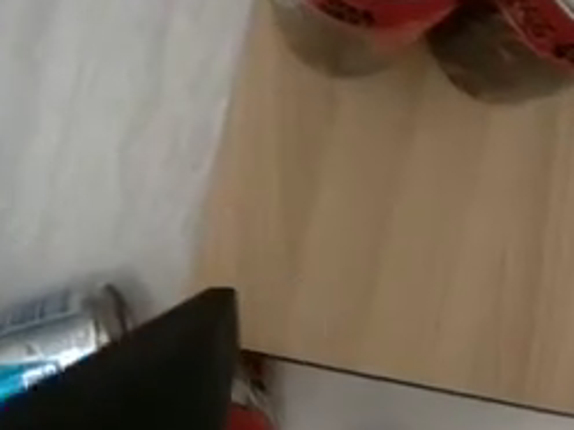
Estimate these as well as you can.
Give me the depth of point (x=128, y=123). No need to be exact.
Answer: 359 millimetres
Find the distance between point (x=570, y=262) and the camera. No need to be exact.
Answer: 318 millimetres
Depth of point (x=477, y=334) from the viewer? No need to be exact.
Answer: 318 millimetres
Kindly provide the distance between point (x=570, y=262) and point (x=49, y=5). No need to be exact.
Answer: 263 millimetres
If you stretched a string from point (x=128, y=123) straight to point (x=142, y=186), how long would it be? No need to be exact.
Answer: 30 millimetres
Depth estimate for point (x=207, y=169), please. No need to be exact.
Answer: 360 millimetres
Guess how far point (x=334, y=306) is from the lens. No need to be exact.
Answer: 316 millimetres
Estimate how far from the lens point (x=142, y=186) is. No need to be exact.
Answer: 360 millimetres
